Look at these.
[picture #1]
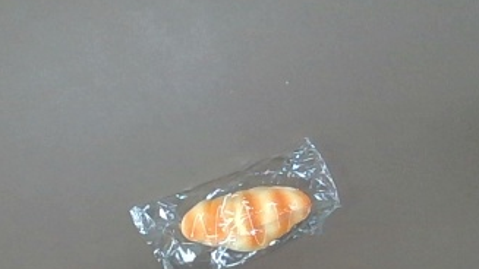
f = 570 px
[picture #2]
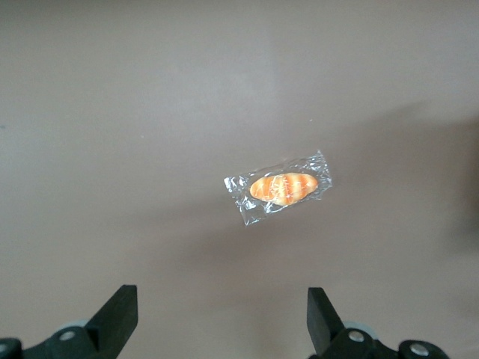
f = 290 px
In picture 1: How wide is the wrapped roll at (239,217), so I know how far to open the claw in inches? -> 2.5 inches
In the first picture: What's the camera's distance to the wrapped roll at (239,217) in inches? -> 23.0 inches
